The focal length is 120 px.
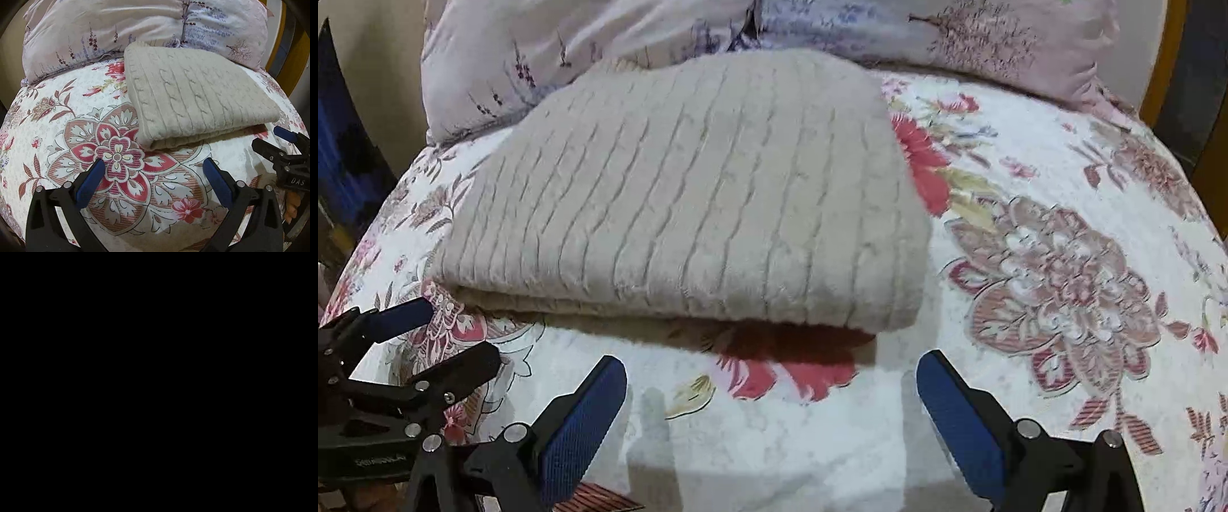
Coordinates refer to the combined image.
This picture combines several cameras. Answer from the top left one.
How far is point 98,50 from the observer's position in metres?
0.228

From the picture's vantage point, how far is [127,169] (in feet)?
0.362

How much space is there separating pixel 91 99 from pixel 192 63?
0.545 ft

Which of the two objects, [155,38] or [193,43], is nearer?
[155,38]

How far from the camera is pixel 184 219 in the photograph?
83 mm

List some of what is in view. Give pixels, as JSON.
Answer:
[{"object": "folded beige cable-knit sweater", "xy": [194, 96]}, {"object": "floral bedsheet", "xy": [48, 120]}]

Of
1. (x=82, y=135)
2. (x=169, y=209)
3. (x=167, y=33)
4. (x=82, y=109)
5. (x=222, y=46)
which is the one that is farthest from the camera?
(x=222, y=46)

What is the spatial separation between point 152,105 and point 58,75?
32.9cm

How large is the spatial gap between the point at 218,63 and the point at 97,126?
8.66 inches

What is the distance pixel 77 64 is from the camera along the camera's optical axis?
246 mm

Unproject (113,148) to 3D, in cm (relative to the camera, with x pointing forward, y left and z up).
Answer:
(12.3, 4.4, -2.3)

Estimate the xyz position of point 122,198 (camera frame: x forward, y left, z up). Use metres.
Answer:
(0.093, 0.029, -0.066)

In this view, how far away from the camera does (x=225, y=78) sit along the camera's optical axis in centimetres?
14.4

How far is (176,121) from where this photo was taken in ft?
0.339

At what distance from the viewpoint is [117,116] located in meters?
0.148

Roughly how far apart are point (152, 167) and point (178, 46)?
31.9 centimetres

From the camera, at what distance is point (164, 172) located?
0.363ft

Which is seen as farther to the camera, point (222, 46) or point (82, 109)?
point (222, 46)
